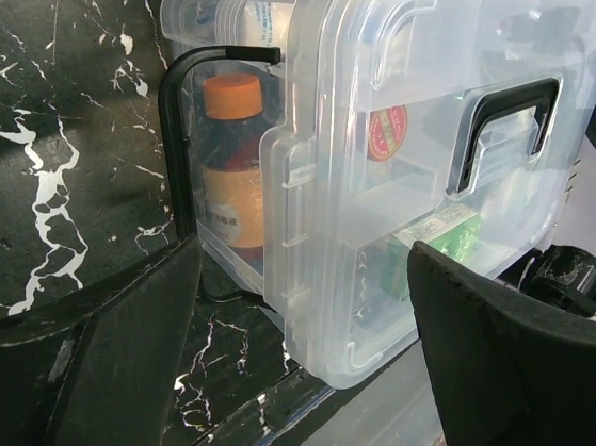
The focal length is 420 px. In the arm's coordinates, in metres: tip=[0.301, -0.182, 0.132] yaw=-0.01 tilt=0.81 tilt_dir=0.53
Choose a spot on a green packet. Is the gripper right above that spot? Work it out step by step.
Green packet: at (448, 230)
Where the gripper would land: (301, 246)
Gap right in the picture ~ 0.075 m
Gap up in the picture ~ -0.018 m (measured in the arm's xy plane; from this camera angle, the point appears above the landing spot)
Picture right, in the arm's axes = (cos(yaw), sin(yaw)) = (cos(-0.01), sin(-0.01)) = (1.000, -0.010)
Picture up, in the arm's axes = (-sin(yaw), cos(yaw)) = (0.010, 1.000)
Move = gap right * picture right + gap up * picture up = 0.075 * (1.000, -0.010) + (-0.018) * (0.010, 1.000) = (0.075, -0.019) m
Goal = tip + move = (0.301, -0.182) + (0.075, -0.019) = (0.376, -0.201) m
Distance to move = sqrt(0.075**2 + (-0.019)**2) = 0.077 m
Lined up (within 0.02 m)? 0.077 >= 0.02, so no
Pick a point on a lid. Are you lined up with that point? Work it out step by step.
Lid: at (481, 54)
Where the gripper would land: (301, 246)
Gap right in the picture ~ 0.070 m
Gap up in the picture ~ 0.061 m
Picture right, in the arm's axes = (cos(yaw), sin(yaw)) = (cos(-0.01), sin(-0.01)) = (1.000, -0.010)
Picture up, in the arm's axes = (-sin(yaw), cos(yaw)) = (0.010, 1.000)
Move = gap right * picture right + gap up * picture up = 0.070 * (1.000, -0.010) + 0.061 * (0.010, 1.000) = (0.071, 0.060) m
Goal = tip + move = (0.301, -0.182) + (0.071, 0.060) = (0.372, -0.122) m
Distance to move = sqrt(0.071**2 + 0.060**2) = 0.093 m
Lined up (within 0.02 m)? 0.093 >= 0.02, so no
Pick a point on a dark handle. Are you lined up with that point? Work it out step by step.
Dark handle: at (538, 95)
Where the gripper would land: (301, 246)
Gap right in the picture ~ 0.129 m
Gap up in the picture ~ 0.036 m
Picture right, in the arm's axes = (cos(yaw), sin(yaw)) = (cos(-0.01), sin(-0.01)) = (1.000, -0.010)
Picture up, in the arm's axes = (-sin(yaw), cos(yaw)) = (0.010, 1.000)
Move = gap right * picture right + gap up * picture up = 0.129 * (1.000, -0.010) + 0.036 * (0.010, 1.000) = (0.129, 0.035) m
Goal = tip + move = (0.301, -0.182) + (0.129, 0.035) = (0.430, -0.147) m
Distance to move = sqrt(0.129**2 + 0.035**2) = 0.134 m
Lined up (within 0.02 m)? 0.134 >= 0.02, so no
